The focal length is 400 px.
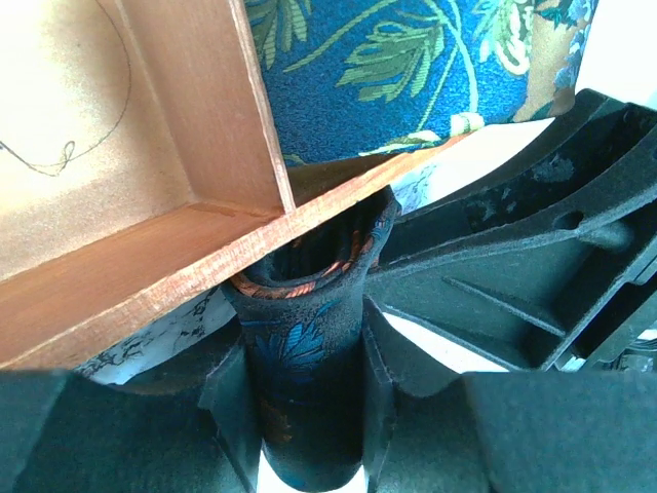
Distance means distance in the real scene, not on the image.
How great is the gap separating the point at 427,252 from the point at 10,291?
126mm

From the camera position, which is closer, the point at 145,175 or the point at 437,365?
the point at 437,365

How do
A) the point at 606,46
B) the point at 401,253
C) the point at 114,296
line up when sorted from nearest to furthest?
the point at 114,296, the point at 401,253, the point at 606,46

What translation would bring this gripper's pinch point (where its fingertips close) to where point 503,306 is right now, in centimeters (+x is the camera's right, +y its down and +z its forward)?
(7.2, 0.2, 0.4)

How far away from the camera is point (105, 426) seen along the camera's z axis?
0.046 metres

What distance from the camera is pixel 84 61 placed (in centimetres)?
9.9

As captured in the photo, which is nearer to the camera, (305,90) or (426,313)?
(305,90)

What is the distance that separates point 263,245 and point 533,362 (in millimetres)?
125

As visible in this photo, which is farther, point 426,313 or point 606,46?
point 606,46

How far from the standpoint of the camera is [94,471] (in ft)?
0.145

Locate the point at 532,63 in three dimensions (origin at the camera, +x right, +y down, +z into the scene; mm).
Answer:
(66, -62, 130)

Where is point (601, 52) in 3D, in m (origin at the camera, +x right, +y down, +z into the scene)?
(0.309, -0.228, 0.456)

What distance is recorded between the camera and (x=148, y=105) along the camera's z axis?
11.2 centimetres

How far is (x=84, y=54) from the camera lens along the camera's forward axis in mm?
98

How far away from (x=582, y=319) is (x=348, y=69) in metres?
0.125

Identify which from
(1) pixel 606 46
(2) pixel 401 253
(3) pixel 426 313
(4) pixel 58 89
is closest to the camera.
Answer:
(4) pixel 58 89

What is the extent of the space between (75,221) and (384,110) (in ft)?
0.277

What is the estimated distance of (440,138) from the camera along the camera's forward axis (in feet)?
0.264

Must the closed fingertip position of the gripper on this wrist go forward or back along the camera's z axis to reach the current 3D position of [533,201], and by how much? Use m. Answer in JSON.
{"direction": "forward", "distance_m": 0.025}

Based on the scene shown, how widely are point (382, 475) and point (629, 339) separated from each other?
0.123m

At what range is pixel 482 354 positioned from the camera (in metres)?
0.163

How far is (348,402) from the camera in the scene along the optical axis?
0.106 m

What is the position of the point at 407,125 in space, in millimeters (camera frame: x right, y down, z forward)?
(15, -24, 78)

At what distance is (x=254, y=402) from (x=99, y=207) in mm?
68

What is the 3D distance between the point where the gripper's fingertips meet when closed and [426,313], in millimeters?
48

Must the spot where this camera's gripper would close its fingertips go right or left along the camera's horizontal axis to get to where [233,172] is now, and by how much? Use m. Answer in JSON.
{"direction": "left", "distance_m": 0.018}

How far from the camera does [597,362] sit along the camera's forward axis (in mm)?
157
